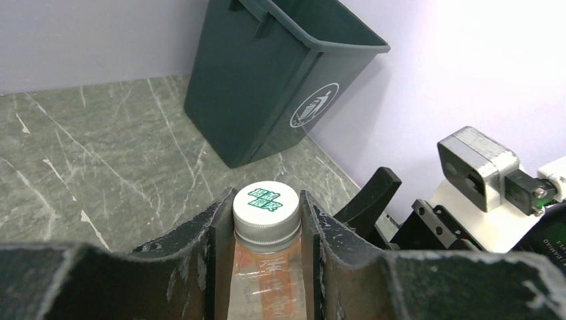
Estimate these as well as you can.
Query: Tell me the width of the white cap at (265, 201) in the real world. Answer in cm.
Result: 2.7 cm
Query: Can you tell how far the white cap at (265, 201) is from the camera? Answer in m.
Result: 0.127 m
